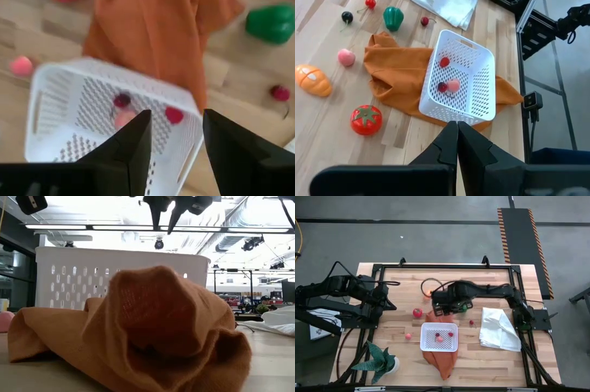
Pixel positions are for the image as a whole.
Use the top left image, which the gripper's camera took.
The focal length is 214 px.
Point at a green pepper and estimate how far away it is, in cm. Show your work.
Position in the image: (272, 23)
Endpoints: (268, 5), (275, 44)
Span in the image = √((275 - 268)² + (44 - 5)²) = 40 px
Real span ≈ 4.4 cm
Distance from the camera = focal length × real span / span in the image = 214 × 4.4 / 40 = 23.5 cm
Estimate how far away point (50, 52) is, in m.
0.32
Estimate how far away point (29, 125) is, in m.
0.25
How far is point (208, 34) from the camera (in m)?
0.28
